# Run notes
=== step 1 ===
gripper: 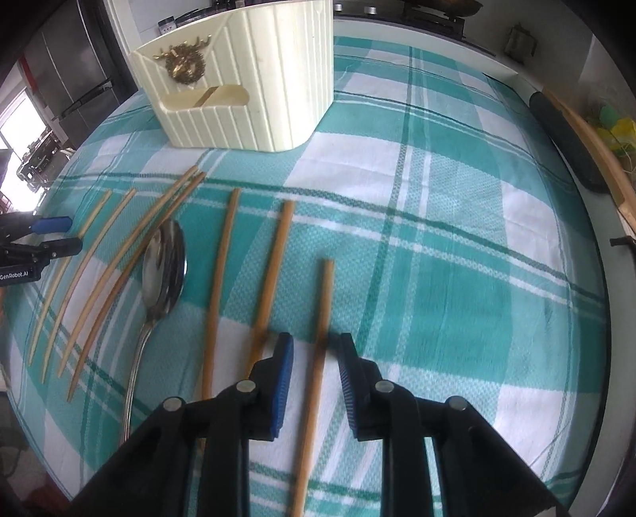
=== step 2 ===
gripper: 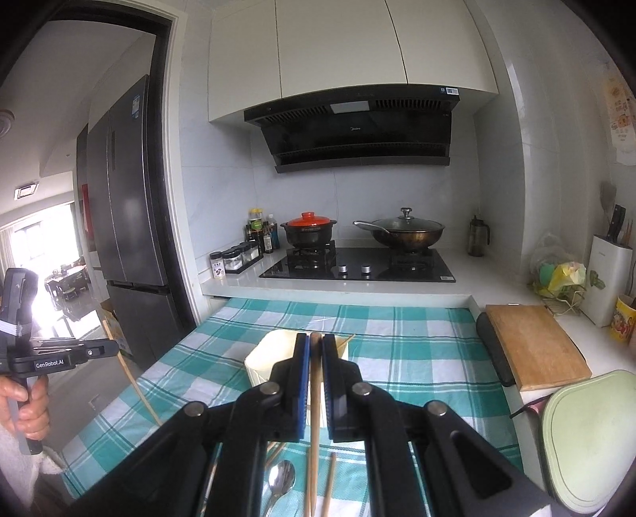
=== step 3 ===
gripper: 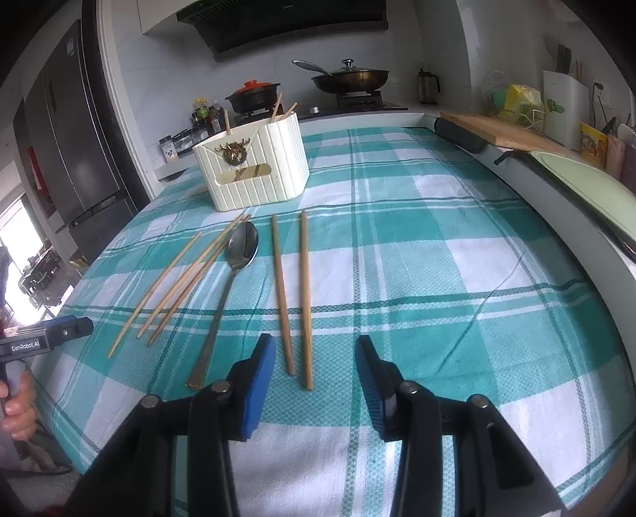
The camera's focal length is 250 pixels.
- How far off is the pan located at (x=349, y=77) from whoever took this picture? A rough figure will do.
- approx. 68 cm
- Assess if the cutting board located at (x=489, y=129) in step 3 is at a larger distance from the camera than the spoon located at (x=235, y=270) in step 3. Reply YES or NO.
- YES
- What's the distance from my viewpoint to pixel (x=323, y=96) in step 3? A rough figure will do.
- approx. 103 cm
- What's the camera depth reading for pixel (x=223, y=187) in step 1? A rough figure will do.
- approx. 17 cm
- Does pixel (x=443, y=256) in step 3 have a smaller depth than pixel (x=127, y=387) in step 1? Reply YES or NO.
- NO
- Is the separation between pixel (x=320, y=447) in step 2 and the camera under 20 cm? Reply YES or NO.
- NO
